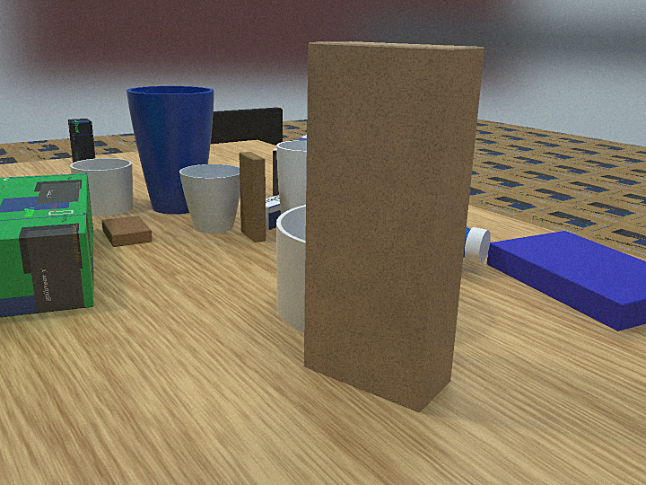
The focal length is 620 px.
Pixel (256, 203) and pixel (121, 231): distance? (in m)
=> about 0.133 meters
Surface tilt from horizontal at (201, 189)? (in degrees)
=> about 81°
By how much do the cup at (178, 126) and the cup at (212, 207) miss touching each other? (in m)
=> about 0.019 meters
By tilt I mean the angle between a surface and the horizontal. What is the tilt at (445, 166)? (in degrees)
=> about 90°
